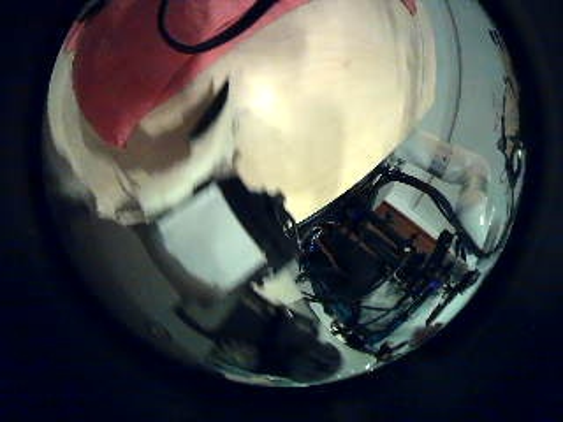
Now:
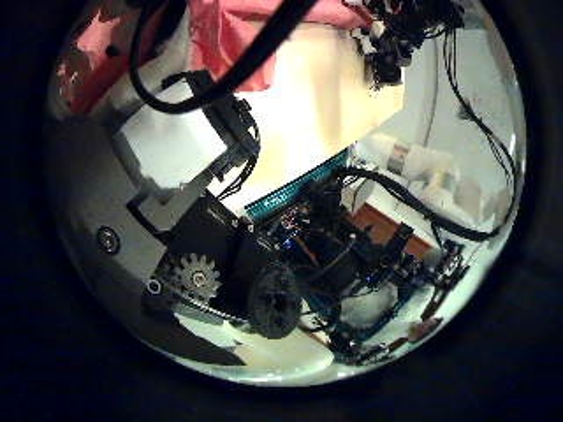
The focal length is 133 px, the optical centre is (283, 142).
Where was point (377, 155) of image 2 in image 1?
[418, 156]
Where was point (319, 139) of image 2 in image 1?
[379, 141]
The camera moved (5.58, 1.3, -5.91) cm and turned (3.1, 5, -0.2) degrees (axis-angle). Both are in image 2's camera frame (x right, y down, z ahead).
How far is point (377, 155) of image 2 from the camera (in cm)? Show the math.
In image 1: (418, 156)
Lens distortion: too large to triangulate
Depth by eye ~ 31.0 cm
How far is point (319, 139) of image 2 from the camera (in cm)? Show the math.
In image 1: (379, 141)
Lens distortion: too large to triangulate
Depth by eye ~ 23.1 cm
